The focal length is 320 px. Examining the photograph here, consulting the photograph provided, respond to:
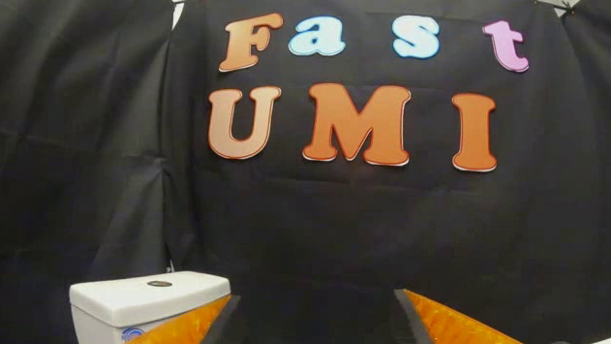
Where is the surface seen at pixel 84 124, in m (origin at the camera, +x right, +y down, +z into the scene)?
(-0.865, -0.210, 1.010)

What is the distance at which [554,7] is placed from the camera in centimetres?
108.7

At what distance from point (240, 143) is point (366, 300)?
2.866 feet

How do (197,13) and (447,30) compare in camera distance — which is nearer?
(447,30)

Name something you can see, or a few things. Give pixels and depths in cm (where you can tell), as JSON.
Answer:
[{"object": "cistern", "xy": [147, 305]}, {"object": "black cloth wall", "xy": [321, 235], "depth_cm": 115.6}]

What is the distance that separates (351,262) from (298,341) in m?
0.454

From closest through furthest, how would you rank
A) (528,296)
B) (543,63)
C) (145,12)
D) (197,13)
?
(528,296), (543,63), (145,12), (197,13)

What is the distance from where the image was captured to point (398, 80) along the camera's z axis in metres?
1.180

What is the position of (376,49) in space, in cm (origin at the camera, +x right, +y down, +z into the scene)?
(29.3, -59.4, 122.8)

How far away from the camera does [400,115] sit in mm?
1150

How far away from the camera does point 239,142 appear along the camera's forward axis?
1307mm

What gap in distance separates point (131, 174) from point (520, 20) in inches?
78.53

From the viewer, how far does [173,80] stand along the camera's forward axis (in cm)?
139.4

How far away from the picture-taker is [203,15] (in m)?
1.470

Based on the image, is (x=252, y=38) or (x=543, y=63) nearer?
(x=543, y=63)

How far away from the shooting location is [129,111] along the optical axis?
124.0 cm

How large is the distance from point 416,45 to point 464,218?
837mm

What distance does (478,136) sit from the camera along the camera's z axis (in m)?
1.071
